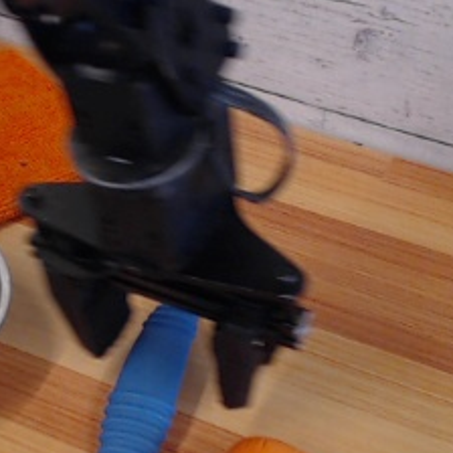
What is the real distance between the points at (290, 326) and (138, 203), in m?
0.06
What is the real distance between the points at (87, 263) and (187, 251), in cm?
4.5
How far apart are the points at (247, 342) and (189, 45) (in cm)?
10.2
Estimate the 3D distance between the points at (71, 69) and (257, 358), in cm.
11.9
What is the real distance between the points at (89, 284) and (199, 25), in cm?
12.1
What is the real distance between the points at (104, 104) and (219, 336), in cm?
9.2
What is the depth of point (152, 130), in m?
0.33
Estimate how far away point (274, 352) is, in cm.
42.6
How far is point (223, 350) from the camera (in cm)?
39.3
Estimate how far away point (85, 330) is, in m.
0.43
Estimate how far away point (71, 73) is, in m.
0.33
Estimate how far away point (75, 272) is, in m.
0.41
